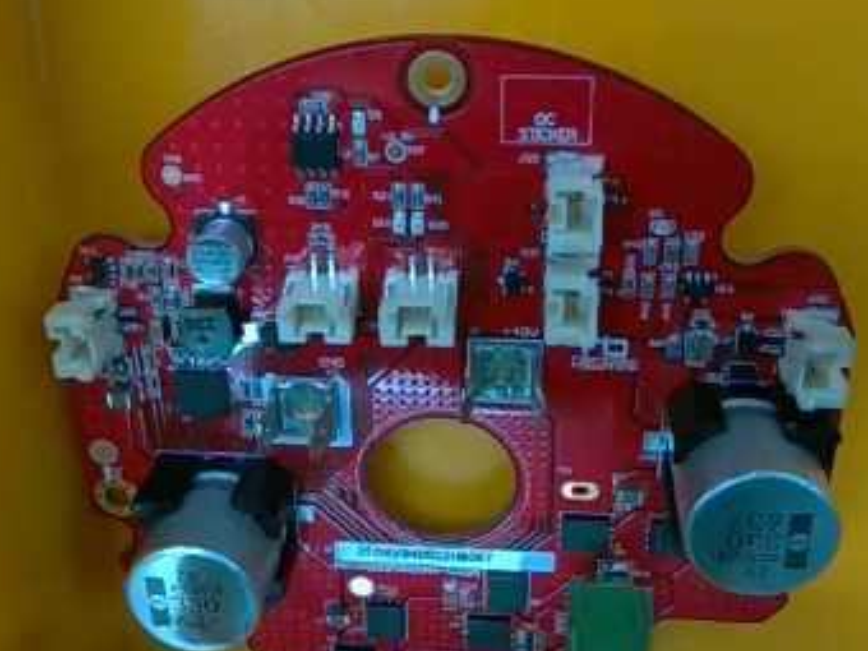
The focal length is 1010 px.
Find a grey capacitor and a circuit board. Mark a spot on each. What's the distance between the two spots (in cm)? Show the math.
Grey capacitor: at (749, 506), depth ≈ 10.1 cm
Circuit board: at (320, 261), depth ≈ 11.2 cm
Offset in the image plane ≈ 5.1 cm
Depth offset = 11.2 − 10.1 = 1.1 cm
Distance = √(offset in the image plane² + depth offset²) = √(5.1² + 1.1²) = 5.2 cm
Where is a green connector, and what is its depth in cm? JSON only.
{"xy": [608, 636], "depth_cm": 12.0}
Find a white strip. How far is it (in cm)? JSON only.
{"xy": [374, 557], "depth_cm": 12.8}
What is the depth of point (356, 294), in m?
0.110
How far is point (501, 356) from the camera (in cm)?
11.4
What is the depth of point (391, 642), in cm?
13.4
